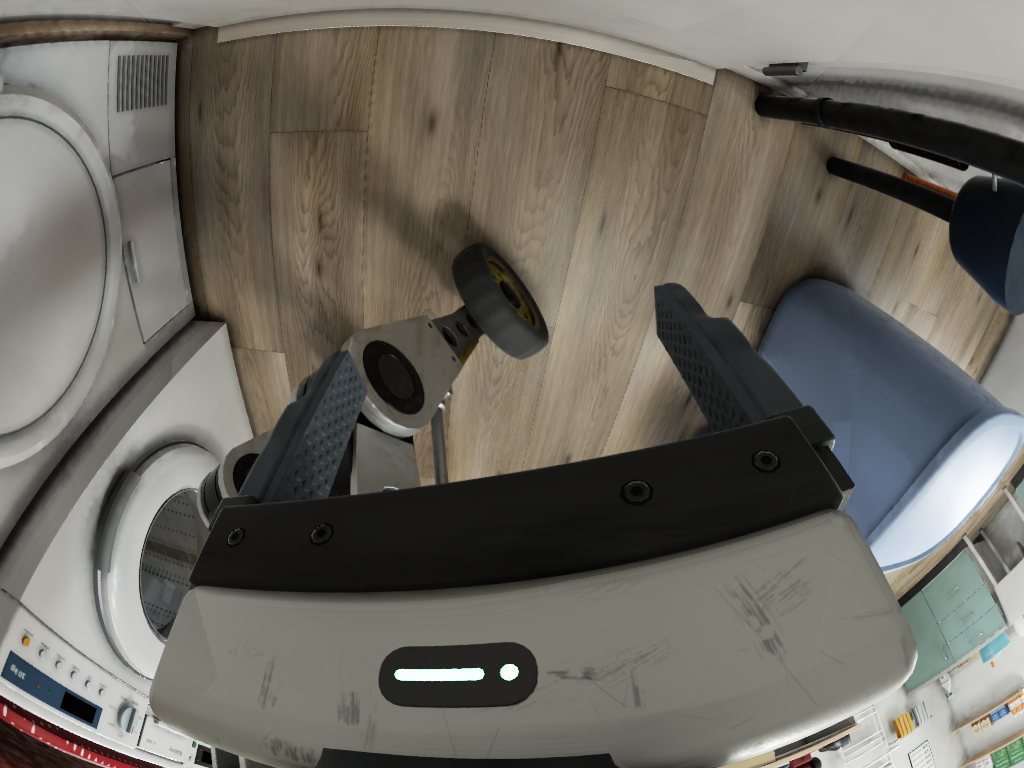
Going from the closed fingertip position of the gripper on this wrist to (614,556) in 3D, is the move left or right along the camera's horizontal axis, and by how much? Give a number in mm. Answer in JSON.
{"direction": "right", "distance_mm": 17}

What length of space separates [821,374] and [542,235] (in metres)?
0.58

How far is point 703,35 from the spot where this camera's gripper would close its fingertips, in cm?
55.9

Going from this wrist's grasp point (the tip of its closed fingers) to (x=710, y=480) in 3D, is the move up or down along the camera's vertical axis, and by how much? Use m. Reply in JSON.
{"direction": "down", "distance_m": 0.029}

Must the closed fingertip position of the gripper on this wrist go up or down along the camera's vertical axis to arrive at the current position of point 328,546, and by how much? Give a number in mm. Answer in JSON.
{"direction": "down", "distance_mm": 41}

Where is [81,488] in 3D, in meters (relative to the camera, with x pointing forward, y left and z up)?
(0.393, 0.626, -0.152)

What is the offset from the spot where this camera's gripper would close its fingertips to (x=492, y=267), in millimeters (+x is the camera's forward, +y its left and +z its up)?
(550, 29, 178)

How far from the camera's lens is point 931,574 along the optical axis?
2066 millimetres

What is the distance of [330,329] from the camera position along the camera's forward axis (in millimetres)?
840

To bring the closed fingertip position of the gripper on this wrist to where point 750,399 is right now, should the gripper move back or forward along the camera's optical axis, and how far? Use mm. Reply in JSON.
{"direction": "back", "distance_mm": 66}

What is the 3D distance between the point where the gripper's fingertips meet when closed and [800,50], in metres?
0.51

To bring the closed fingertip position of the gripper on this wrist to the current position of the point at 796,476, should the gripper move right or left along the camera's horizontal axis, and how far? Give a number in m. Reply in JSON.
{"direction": "right", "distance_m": 0.045}

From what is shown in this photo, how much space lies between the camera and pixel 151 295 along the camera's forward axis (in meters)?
0.61

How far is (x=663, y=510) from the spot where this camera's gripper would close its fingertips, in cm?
10.5

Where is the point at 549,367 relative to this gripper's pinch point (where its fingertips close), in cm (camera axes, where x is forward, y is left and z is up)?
(75.7, -8.3, 1.9)

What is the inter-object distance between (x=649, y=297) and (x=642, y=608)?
839 mm

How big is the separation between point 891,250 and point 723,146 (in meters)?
0.56

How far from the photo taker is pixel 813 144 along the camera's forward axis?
61.6 cm

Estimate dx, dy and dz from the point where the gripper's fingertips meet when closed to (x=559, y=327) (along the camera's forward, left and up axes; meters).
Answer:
(0.702, -0.098, 0.097)

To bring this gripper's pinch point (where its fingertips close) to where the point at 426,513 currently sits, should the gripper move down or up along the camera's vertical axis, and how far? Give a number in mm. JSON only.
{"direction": "down", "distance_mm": 35}
